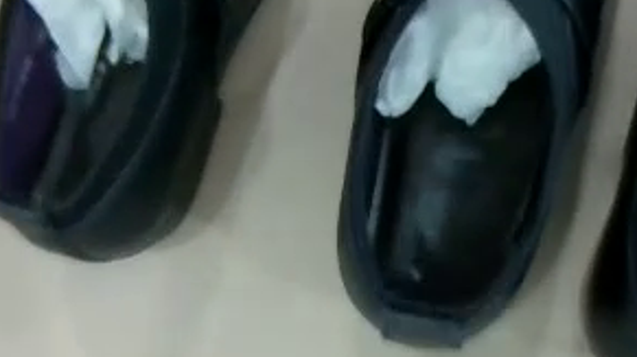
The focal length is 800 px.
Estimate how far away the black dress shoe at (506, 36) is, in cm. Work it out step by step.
Real span ≈ 7.6 cm
Edges: (370, 8), (591, 54)
Span in pixels = √((591 − 370)² + (54 − 8)²) = 226 px
Distance = focal length × real span ÷ span in pixels = 800 × 7.6 ÷ 226 = 26.9 cm
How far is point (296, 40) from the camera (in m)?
0.334
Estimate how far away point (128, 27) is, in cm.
26.8
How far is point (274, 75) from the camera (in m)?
0.336
